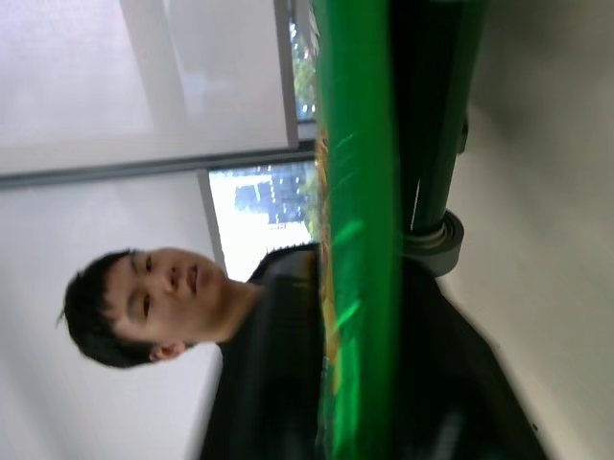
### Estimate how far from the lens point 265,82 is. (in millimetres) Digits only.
850

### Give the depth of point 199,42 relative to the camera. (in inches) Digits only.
31.8

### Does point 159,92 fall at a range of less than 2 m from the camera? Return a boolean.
True

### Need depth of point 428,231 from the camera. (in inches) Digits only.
3.9

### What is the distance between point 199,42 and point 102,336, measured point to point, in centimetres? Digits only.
62.0

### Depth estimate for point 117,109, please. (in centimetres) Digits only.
85.4

